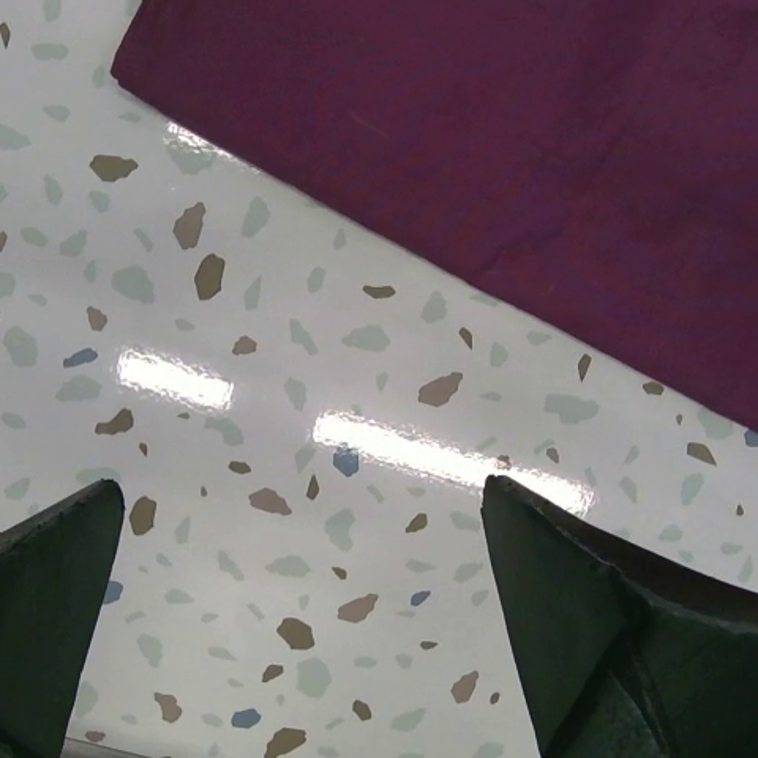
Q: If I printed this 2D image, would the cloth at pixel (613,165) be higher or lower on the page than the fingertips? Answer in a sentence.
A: The cloth at pixel (613,165) is higher in the 2D image.
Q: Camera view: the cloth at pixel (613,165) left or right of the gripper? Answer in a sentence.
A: Relative to the end effector, the cloth at pixel (613,165) falls on the right.
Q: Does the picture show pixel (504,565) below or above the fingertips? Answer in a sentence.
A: Pixel (504,565) appears below the fingertips in the picture.
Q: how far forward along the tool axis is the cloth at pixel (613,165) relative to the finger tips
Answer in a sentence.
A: The axial distance from the jaws to the cloth at pixel (613,165) is 16.1 centimetres.
